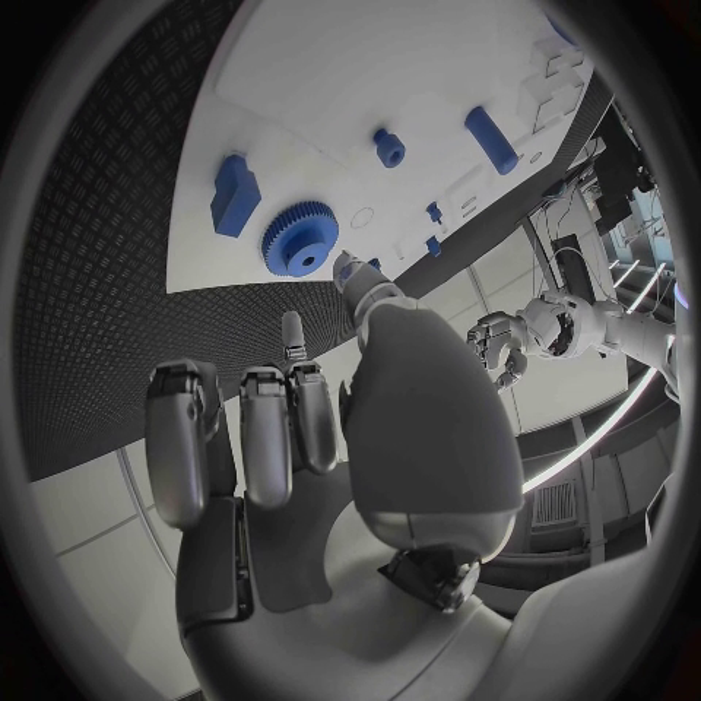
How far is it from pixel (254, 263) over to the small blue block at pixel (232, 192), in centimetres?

~9.0 cm

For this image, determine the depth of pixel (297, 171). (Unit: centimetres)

~9.3 cm

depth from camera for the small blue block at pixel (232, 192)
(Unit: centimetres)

~6.3 cm

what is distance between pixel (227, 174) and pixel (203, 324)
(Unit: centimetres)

~16.0 cm

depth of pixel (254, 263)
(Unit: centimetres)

~14.8 cm

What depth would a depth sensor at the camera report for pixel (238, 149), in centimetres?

~6.6 cm

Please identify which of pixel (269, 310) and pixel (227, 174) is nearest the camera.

Pixel (227, 174)

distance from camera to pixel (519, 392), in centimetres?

~109.6 cm

